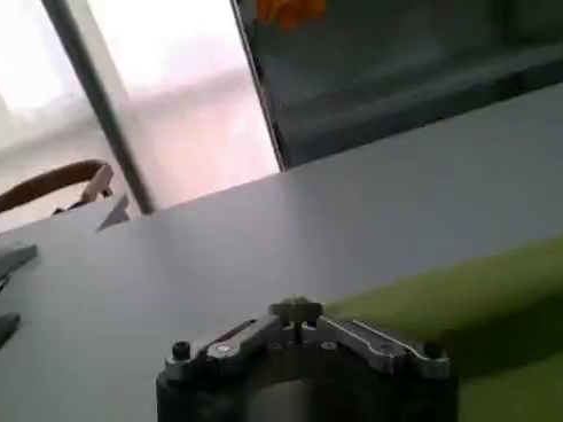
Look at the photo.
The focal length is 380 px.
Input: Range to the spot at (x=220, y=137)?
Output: ~170.7 centimeters
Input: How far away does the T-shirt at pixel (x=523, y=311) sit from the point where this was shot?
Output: ~21.5 centimeters
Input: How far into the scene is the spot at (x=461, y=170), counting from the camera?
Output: ~45.2 centimeters
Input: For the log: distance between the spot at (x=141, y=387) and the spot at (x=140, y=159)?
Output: ~159.5 centimeters
